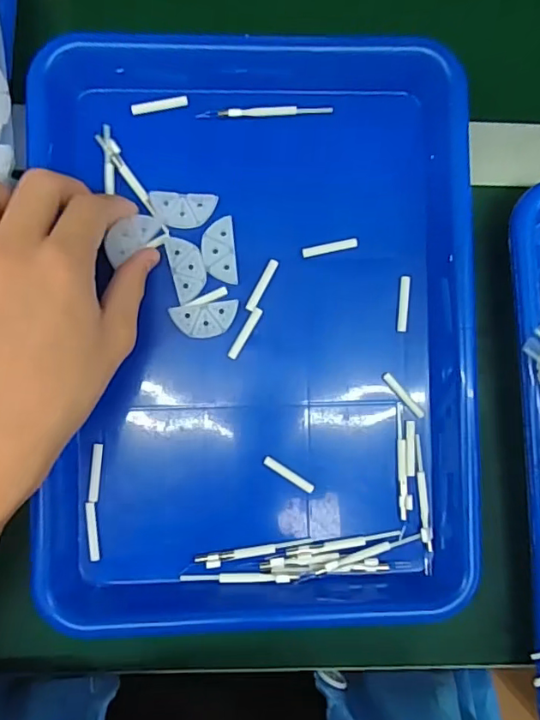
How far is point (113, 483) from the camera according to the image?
31.6cm

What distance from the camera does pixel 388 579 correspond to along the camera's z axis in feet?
1.057

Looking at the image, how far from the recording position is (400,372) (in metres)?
0.328

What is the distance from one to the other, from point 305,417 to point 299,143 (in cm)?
16.7

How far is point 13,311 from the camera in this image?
0.235m

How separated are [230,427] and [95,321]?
0.105 m

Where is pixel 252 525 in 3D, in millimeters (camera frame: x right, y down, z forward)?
(-10, 99, 317)

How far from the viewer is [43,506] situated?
0.291 m

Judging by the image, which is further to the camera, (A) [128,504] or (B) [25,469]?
(A) [128,504]

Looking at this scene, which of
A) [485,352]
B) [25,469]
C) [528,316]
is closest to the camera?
[25,469]

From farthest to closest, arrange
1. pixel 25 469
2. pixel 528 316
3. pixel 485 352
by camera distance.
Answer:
pixel 485 352, pixel 528 316, pixel 25 469

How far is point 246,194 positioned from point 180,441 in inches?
6.05

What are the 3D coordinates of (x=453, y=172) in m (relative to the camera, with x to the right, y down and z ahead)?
(0.105, -0.108, 0.307)

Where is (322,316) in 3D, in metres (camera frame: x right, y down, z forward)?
(0.032, -0.027, 0.327)

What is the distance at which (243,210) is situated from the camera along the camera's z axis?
321mm

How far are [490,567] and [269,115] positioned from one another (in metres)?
0.312

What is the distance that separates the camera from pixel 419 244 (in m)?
0.326

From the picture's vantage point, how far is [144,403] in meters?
0.319

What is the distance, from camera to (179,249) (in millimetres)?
314

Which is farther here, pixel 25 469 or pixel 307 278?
pixel 307 278

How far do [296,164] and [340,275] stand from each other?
0.073 meters

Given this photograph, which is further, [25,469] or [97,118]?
[97,118]

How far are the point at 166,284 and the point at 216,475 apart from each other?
0.386ft
